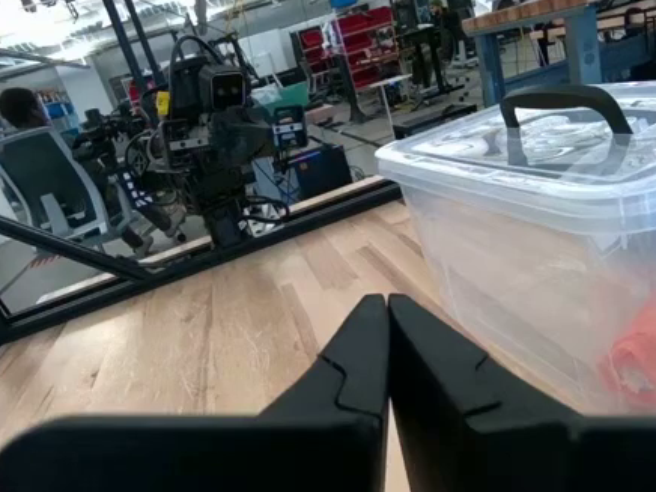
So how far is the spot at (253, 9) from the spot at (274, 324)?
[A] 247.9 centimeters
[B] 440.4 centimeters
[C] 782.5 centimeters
[B]
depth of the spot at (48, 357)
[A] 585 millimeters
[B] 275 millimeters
[A]
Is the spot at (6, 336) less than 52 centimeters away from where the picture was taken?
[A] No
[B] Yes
[A]
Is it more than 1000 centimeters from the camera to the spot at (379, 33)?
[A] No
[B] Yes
[A]
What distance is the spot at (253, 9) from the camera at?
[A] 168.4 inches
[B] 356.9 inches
[A]
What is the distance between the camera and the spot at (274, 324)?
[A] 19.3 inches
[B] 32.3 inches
[A]
